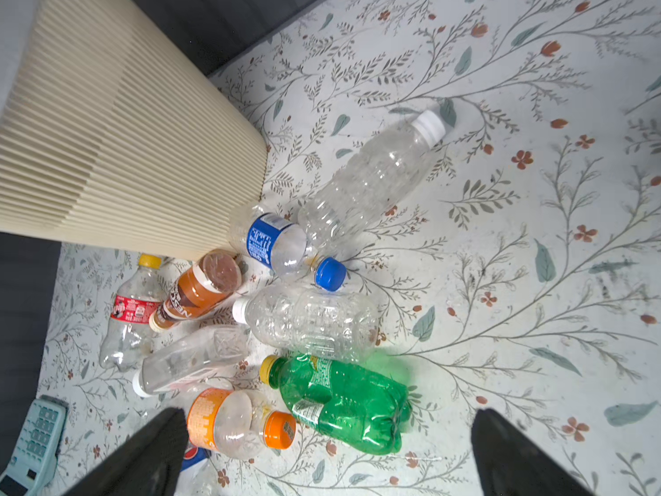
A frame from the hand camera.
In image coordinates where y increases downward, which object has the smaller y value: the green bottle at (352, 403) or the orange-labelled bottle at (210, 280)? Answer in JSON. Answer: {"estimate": "the orange-labelled bottle"}
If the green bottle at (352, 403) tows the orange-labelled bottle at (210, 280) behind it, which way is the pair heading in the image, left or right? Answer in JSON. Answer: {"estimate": "right"}
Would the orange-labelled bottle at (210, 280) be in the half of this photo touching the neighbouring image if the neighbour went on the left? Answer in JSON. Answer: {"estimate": "yes"}
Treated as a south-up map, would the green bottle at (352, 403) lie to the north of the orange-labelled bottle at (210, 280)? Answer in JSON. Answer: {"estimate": "yes"}
